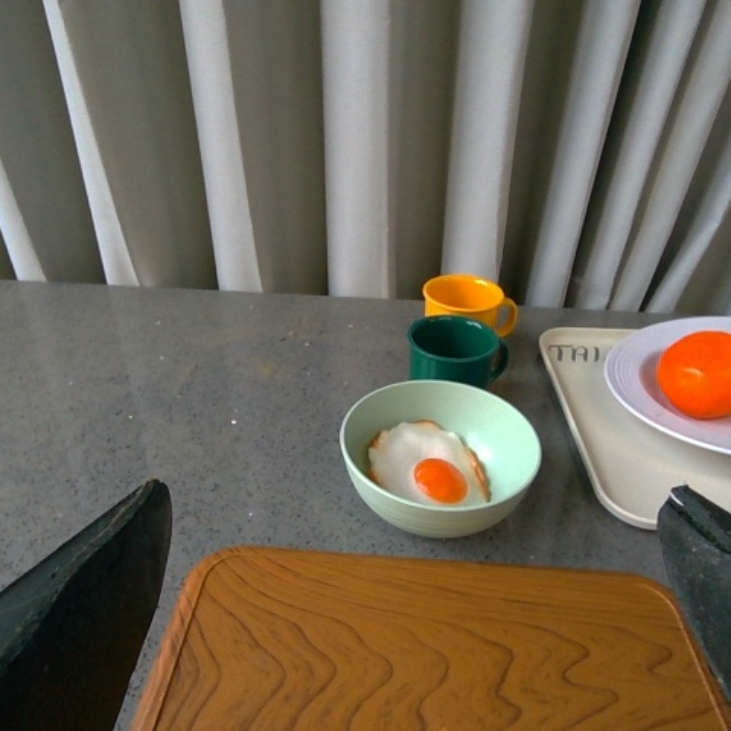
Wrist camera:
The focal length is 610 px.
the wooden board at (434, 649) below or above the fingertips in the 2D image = below
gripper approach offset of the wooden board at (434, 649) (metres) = 0.12
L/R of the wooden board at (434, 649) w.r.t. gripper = right
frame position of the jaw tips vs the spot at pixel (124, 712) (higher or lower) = higher
